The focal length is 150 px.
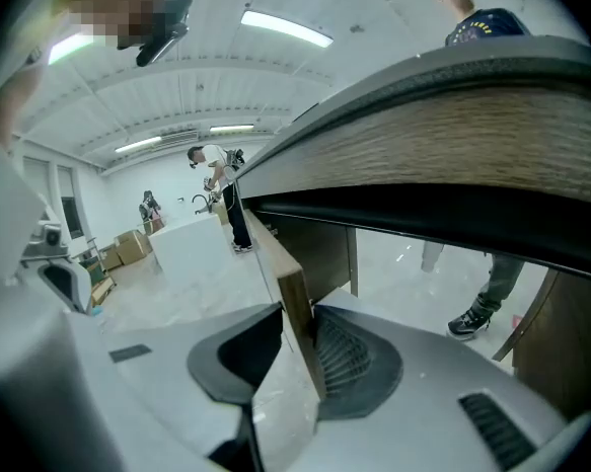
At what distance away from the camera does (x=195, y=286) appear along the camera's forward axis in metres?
1.339

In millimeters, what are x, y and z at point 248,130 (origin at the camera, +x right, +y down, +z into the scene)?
(-1322, -2952, 3700)

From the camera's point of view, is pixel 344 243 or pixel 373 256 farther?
pixel 373 256

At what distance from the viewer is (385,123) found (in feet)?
0.241

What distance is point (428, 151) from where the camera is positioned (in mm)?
62

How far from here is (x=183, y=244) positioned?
51.74 inches

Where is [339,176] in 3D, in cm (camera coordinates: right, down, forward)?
(3.7, -5.0, 12.2)

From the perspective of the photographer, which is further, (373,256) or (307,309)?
(373,256)

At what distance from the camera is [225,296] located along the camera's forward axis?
3.747 feet

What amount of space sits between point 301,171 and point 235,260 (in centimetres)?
176.9

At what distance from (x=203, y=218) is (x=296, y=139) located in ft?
5.183

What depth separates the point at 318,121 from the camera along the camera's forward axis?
111 millimetres

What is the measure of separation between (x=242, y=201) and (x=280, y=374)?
0.710 m

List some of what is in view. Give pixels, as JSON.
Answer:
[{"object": "cabinet door", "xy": [272, 257]}]

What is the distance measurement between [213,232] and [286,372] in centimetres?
136.3

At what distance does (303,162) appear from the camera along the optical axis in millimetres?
150

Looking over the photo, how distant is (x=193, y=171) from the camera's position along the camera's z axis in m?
3.533

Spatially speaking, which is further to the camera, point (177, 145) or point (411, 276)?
point (177, 145)
